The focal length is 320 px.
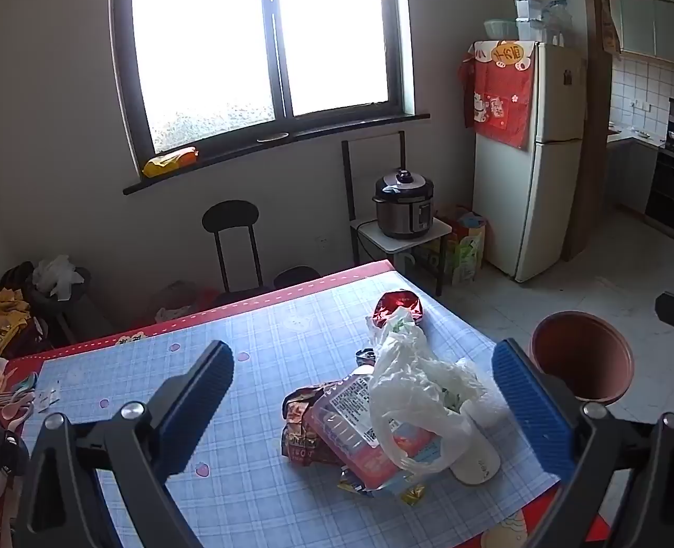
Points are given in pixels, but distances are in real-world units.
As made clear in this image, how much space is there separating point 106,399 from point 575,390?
1.115 meters

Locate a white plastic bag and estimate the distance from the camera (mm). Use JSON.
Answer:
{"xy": [417, 389], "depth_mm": 299}

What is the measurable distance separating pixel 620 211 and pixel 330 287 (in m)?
3.236

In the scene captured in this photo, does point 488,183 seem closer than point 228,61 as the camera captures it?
No

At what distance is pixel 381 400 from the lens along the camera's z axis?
0.966 feet

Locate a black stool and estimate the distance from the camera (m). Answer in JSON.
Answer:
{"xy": [231, 216], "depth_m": 1.248}

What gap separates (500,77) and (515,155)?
422 millimetres

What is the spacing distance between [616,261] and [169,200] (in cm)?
281.9

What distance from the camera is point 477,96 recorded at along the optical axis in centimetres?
146.4

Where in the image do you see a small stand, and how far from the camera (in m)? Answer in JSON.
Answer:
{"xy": [424, 240], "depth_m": 1.463}

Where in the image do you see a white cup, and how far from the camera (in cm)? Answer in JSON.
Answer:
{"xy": [477, 459], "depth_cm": 35.2}

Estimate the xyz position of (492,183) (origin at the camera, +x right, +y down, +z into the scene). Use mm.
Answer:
(881, -512, 1642)

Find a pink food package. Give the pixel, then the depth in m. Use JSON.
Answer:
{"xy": [359, 437], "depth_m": 0.333}

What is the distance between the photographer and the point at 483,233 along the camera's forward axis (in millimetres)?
1743

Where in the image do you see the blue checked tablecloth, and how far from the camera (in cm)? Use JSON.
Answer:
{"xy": [206, 494], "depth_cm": 38.6}

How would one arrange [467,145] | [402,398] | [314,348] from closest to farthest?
1. [402,398]
2. [314,348]
3. [467,145]

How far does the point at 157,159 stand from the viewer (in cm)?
119.1

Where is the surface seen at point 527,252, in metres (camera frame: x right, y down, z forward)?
(1.064, -0.111, 1.582)

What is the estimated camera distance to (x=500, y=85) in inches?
50.71

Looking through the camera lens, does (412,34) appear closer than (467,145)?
Yes

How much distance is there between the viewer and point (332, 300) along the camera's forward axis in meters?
0.733

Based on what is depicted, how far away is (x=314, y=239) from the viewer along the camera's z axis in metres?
1.703

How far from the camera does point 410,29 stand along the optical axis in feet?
4.247
